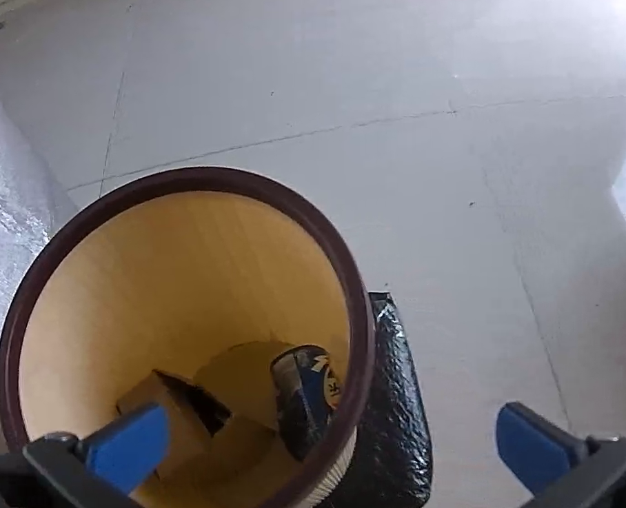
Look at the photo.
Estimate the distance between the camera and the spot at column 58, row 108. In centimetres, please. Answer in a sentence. Seen from the camera, the spot at column 58, row 108 lies at a depth of 127.0 centimetres.
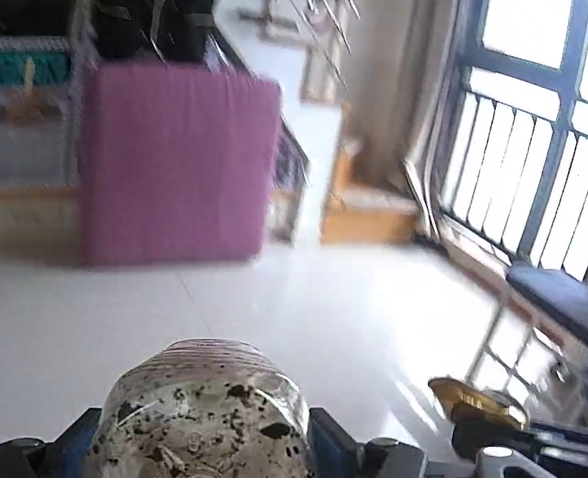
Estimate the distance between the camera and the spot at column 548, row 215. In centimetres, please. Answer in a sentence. Seen from the camera, the spot at column 548, row 215 lies at a depth of 228.1 centimetres.
